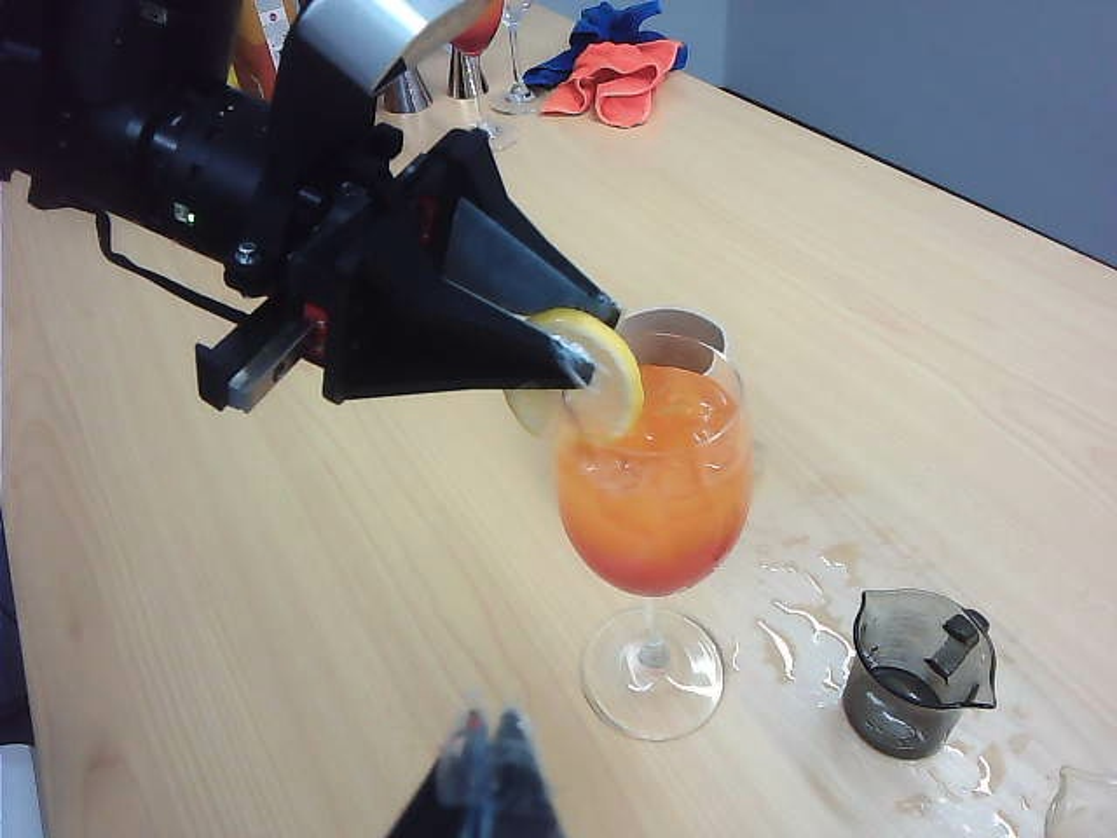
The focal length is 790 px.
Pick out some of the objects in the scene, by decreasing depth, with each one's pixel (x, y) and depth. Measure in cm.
coral cloth: [616, 81]; 90.6 cm
small dark glass pitcher: [924, 659]; 38.8 cm
wine glass: [653, 510]; 27.2 cm

